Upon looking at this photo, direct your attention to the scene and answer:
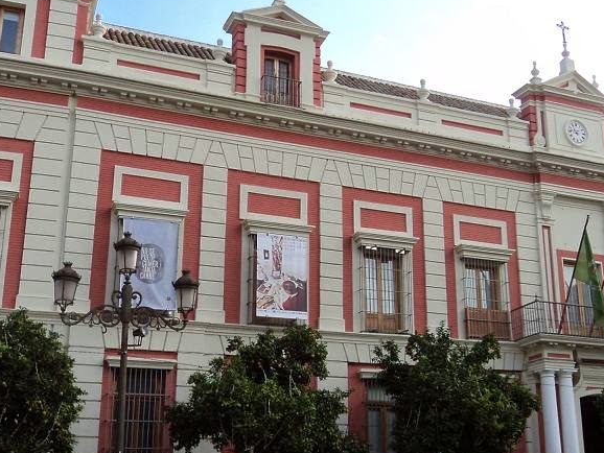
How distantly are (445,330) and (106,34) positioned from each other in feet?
32.3

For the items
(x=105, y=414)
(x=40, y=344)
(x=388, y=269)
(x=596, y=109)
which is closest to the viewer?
(x=40, y=344)

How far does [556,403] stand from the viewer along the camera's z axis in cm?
1898

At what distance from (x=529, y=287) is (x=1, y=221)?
11772 mm

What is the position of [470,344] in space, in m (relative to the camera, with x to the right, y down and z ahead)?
(3.75, 2.64, 19.12)

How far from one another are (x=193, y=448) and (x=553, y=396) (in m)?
8.10

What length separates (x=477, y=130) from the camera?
2152 cm

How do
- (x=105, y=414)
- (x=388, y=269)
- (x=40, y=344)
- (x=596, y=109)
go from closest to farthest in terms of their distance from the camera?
(x=40, y=344)
(x=105, y=414)
(x=388, y=269)
(x=596, y=109)

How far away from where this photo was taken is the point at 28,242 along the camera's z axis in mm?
16738

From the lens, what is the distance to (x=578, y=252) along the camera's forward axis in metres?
20.6

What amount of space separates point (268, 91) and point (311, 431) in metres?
8.31

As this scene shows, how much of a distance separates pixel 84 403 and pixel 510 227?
10743 mm

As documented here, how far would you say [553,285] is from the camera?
20801mm

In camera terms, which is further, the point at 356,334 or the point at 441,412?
the point at 356,334

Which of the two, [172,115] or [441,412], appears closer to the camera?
[441,412]

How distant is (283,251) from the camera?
1807 centimetres

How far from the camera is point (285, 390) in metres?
14.8

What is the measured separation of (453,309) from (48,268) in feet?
28.7

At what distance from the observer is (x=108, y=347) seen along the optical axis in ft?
54.1

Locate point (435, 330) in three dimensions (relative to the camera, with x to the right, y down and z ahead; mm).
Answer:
(2934, 2288, 18980)

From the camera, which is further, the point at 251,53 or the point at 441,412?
the point at 251,53

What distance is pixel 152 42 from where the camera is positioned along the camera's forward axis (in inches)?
788

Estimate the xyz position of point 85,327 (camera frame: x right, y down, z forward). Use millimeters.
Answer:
(-4005, 1872, 16519)
